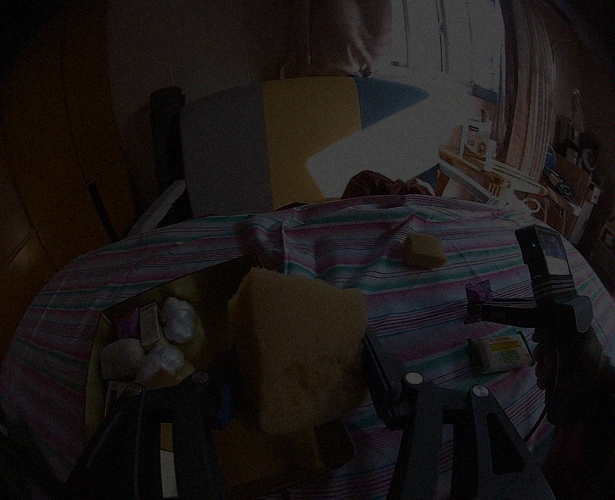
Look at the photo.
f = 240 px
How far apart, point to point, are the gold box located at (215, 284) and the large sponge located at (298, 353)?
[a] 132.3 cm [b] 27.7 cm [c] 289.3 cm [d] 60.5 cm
b

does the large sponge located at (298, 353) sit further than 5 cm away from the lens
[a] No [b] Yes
b

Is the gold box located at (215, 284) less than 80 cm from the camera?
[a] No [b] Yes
b

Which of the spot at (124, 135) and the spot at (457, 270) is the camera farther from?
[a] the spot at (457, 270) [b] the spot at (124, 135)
b

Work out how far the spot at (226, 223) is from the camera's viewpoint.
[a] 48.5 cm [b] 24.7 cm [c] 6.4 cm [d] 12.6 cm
a

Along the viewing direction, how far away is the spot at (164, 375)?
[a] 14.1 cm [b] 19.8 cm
b

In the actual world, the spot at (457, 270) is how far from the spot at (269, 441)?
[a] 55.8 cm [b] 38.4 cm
b

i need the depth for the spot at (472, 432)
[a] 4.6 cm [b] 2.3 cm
a

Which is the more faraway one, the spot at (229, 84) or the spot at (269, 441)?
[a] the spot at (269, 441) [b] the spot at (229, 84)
b

